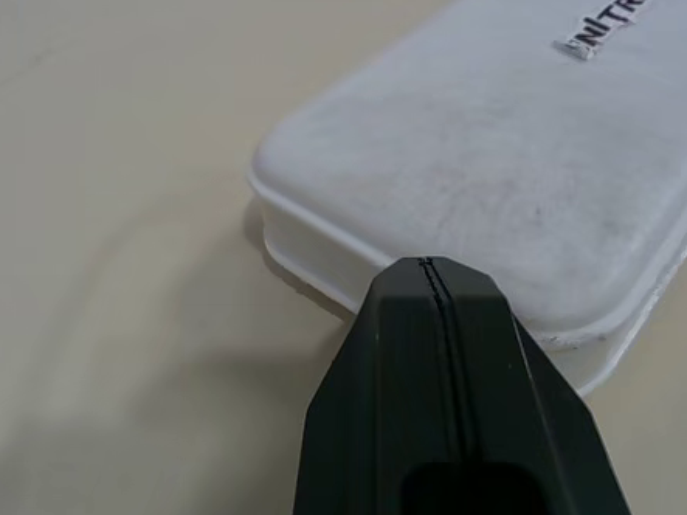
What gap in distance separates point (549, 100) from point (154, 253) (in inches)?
3.75

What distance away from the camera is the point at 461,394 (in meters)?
0.062

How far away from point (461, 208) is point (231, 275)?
0.058 meters

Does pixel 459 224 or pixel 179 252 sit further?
pixel 179 252

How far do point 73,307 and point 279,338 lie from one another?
0.048 meters

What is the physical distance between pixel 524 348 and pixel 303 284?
0.240ft

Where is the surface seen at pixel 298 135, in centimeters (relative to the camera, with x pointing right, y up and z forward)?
(-0.9, 2.4, 12.3)

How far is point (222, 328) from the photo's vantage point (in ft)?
0.432

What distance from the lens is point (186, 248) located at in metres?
0.146

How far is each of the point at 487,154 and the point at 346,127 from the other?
0.029 metres

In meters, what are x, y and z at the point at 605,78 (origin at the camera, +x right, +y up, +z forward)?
(0.058, 0.040, 0.130)

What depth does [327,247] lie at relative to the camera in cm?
11.4

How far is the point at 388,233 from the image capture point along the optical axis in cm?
10.5

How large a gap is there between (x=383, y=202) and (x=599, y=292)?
0.039 m

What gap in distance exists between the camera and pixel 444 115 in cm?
12.5

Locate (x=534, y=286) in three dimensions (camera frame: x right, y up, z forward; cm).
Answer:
(3.0, -0.5, 9.5)

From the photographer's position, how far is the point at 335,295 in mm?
125

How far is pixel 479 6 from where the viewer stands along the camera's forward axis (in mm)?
156

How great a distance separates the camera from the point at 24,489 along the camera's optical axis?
0.377 feet

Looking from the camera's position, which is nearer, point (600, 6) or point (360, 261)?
point (360, 261)

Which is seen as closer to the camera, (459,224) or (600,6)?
(459,224)
